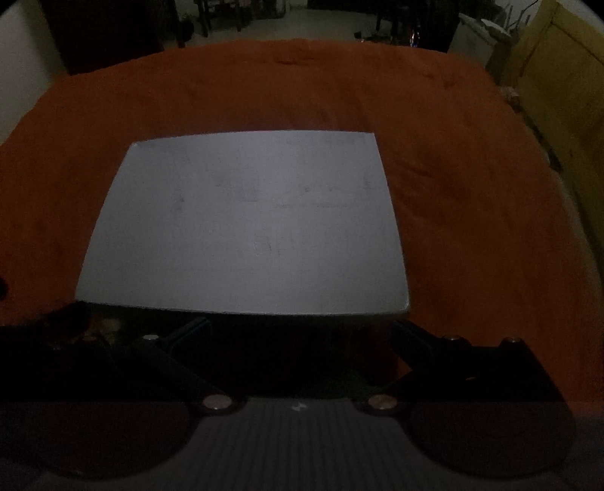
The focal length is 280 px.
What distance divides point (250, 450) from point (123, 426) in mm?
28

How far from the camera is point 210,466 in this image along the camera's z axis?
37mm

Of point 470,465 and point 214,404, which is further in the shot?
point 214,404

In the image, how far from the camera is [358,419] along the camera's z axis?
0.053 m

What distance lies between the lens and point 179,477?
3.3cm

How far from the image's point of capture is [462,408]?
5.0cm

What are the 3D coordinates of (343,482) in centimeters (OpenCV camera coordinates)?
(0.6, 3.7, 3.6)

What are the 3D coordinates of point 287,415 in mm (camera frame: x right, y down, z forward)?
(-4, 33, 54)

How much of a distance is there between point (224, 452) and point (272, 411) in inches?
0.63

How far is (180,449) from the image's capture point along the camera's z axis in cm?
4.0

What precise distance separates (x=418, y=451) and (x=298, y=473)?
0.022 m

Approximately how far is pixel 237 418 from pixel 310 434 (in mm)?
16

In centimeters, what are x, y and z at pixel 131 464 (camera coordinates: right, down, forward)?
(-3.1, 3.6, 3.3)

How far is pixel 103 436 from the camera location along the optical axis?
0.037 meters

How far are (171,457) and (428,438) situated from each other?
49 mm

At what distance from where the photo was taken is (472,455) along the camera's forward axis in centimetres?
3.6

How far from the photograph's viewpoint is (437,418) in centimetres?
4.9

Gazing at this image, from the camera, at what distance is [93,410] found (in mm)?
43
